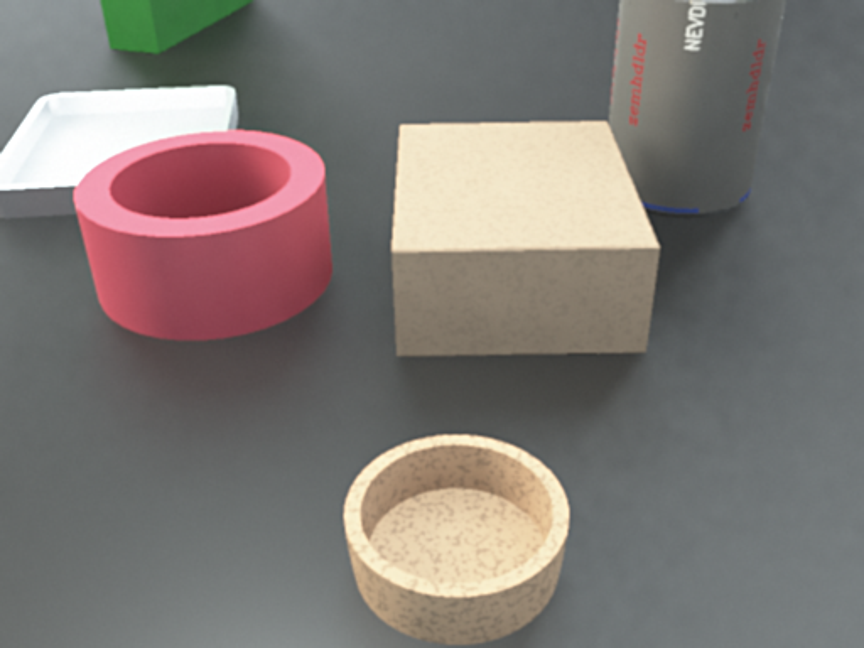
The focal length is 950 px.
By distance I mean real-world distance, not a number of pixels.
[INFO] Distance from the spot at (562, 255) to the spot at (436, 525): 114 mm
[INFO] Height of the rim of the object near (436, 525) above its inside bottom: 18 mm
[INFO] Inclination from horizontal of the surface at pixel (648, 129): 90 degrees
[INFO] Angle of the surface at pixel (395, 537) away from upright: 90 degrees
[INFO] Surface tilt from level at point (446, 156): 0 degrees
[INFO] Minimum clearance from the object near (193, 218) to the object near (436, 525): 116 mm
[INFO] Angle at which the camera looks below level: 34 degrees
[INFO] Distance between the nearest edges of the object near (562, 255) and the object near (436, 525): 73 mm
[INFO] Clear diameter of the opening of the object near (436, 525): 56 mm
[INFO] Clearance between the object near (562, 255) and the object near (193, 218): 31 mm
